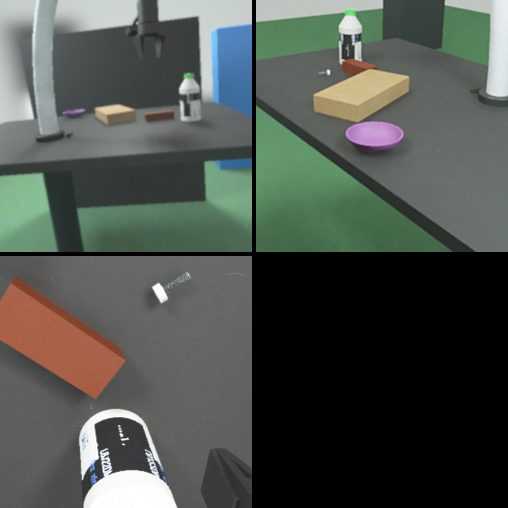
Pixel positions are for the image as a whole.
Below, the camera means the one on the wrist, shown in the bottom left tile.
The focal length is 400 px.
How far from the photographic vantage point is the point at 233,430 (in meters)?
0.38

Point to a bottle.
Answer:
(127, 499)

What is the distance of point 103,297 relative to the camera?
31.7 cm

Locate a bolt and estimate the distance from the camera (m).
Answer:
[168,287], 0.312 m

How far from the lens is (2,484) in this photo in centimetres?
37.4

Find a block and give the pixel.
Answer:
(55, 339)

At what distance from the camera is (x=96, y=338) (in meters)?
0.31
